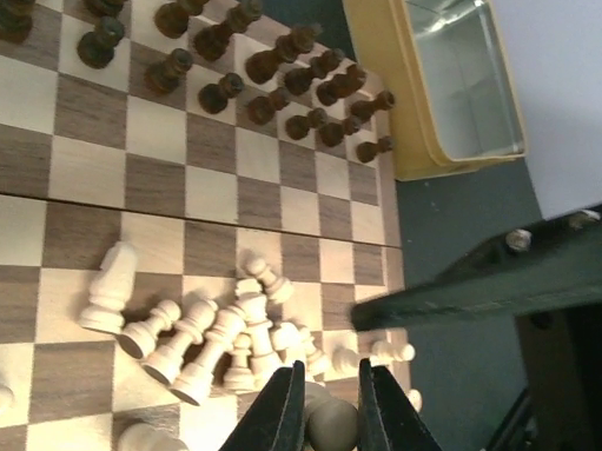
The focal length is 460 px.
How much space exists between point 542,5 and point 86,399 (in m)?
0.67

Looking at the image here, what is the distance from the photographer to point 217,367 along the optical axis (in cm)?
23.1

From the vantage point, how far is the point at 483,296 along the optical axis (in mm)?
83

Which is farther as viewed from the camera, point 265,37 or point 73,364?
point 265,37

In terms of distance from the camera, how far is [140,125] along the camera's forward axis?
230 mm

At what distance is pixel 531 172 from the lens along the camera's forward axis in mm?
652

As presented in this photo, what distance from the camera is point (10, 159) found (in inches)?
7.49

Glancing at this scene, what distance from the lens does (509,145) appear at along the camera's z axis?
1.595 ft

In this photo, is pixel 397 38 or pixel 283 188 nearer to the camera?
pixel 283 188

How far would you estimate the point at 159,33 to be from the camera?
24.8 centimetres

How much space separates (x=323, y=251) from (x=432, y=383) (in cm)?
17.7

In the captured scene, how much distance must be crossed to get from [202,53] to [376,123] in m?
0.15

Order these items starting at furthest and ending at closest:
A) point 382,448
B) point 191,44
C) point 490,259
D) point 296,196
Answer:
point 296,196 → point 191,44 → point 490,259 → point 382,448

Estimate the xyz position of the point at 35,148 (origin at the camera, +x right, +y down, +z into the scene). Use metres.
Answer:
(-0.109, -0.032, 0.197)

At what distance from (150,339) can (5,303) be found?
0.06m

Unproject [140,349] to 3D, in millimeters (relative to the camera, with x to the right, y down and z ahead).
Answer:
(-66, 51, 195)

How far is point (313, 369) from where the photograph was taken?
0.26 metres

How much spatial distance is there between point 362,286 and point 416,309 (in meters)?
0.23

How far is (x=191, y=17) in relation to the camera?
10.27 inches

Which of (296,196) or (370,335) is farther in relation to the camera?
(370,335)

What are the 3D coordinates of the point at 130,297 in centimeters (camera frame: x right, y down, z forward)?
(-7.2, 3.0, 19.9)

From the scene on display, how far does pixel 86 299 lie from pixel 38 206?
0.140ft

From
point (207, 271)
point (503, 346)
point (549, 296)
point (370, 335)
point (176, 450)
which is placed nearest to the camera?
point (549, 296)
